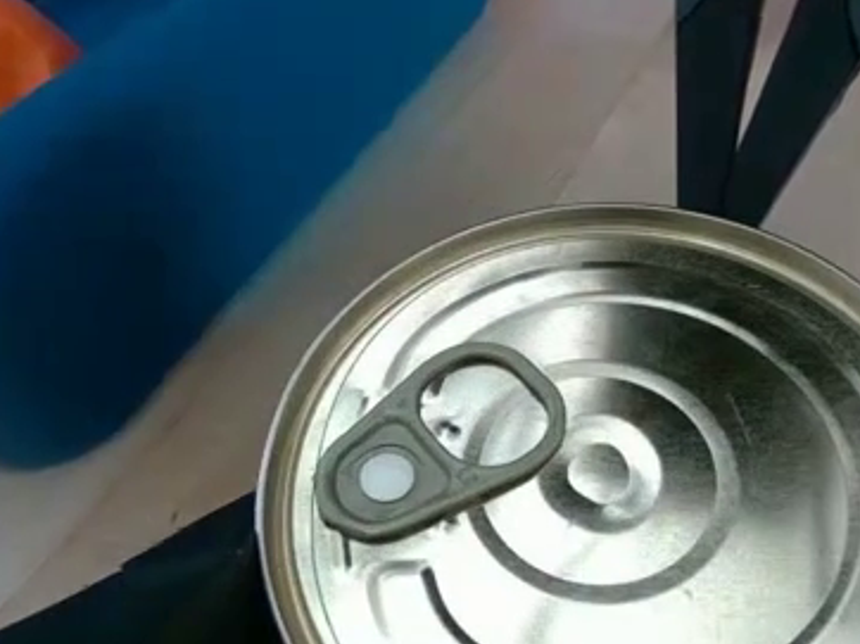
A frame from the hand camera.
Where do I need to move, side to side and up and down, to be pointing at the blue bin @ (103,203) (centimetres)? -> 9 centimetres to the left and 4 centimetres up, roughly.
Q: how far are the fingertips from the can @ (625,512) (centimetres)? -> It measures 3 centimetres.
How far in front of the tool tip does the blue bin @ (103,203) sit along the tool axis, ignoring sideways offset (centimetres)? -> About 5 centimetres, forward only.
